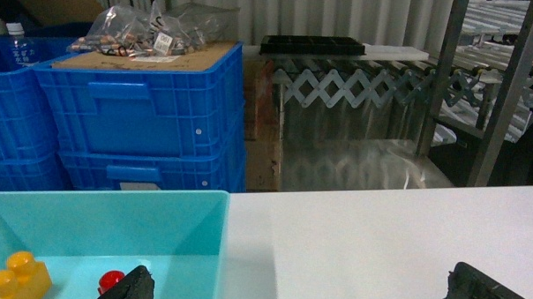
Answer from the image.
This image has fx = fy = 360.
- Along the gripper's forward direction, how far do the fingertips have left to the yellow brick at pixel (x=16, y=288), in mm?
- 196 mm
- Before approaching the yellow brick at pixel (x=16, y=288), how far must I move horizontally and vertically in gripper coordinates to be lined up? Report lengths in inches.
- 11.0 in left; 8.3 in down
